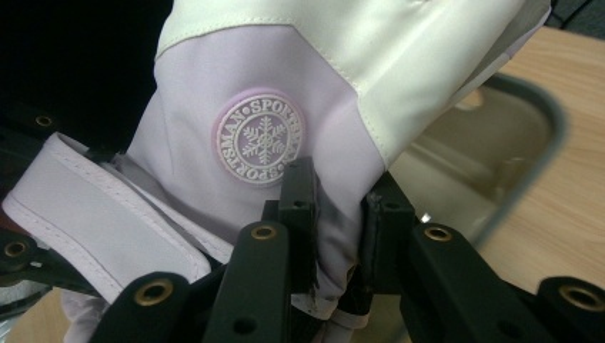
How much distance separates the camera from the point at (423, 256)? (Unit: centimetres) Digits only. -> 6.6
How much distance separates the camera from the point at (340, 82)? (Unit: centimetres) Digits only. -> 8.6
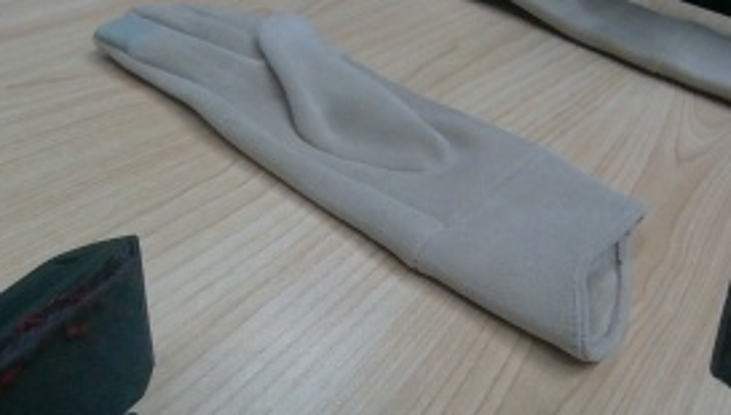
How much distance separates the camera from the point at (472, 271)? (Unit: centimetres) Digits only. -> 17.8
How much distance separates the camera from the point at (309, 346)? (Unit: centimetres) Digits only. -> 15.5
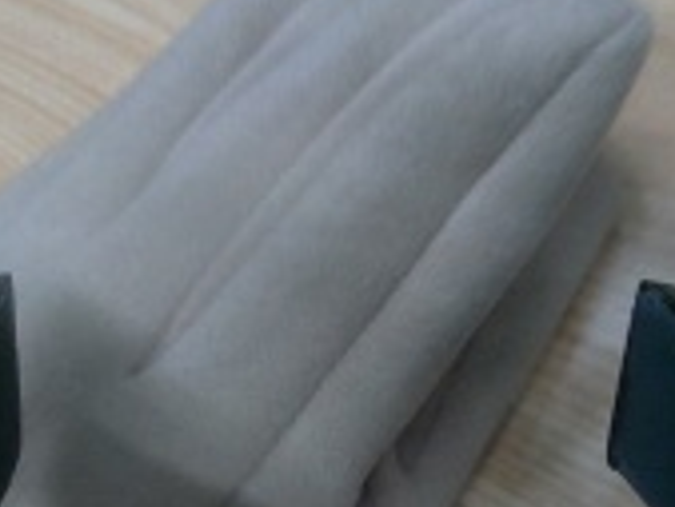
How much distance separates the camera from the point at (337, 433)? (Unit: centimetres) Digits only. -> 8.7
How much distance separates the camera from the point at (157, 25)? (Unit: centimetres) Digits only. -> 19.5
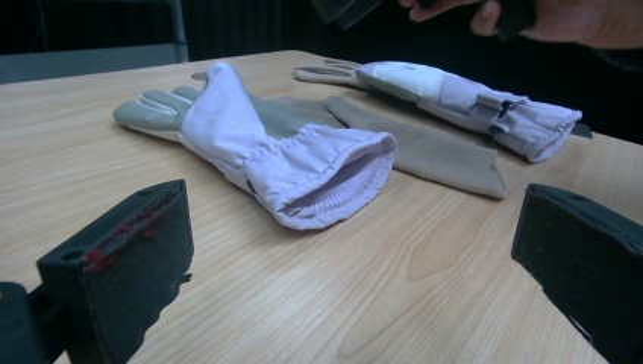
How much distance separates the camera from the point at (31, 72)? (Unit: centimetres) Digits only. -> 83.0
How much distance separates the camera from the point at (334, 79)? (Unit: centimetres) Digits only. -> 46.5
